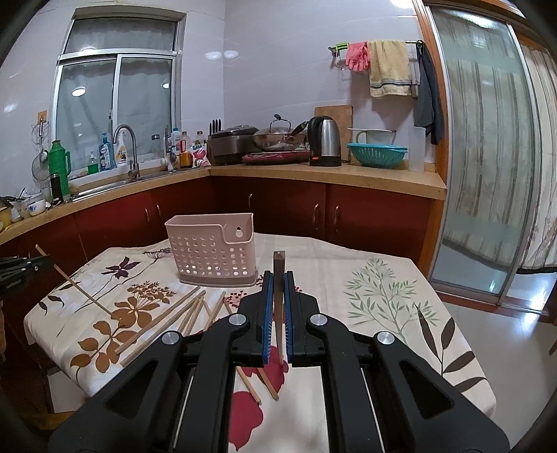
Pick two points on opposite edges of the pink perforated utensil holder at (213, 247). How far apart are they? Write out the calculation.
Real span ≈ 15.8 cm
Edges: (209, 214), (212, 286)
Apparent span = √((212 − 209)² + (286 − 214)²) = 72 px
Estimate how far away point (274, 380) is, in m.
0.234
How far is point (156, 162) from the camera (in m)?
1.365
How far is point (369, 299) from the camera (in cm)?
37.9
